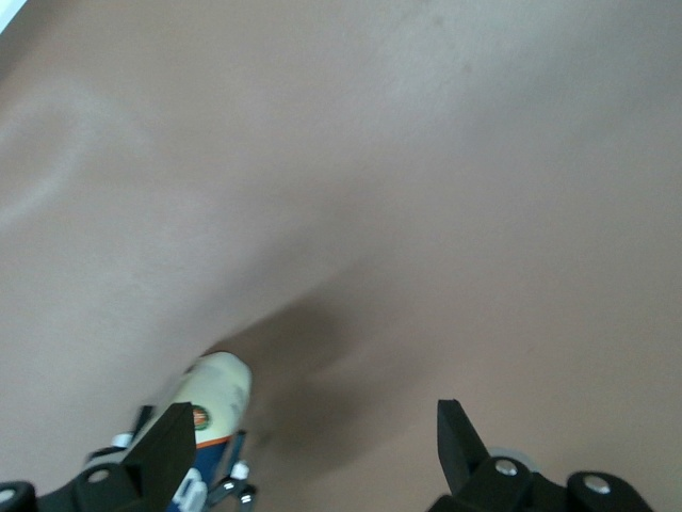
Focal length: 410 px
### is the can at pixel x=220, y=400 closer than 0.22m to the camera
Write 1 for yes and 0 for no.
0

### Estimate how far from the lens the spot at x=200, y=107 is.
0.387m

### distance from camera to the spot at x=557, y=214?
0.406m

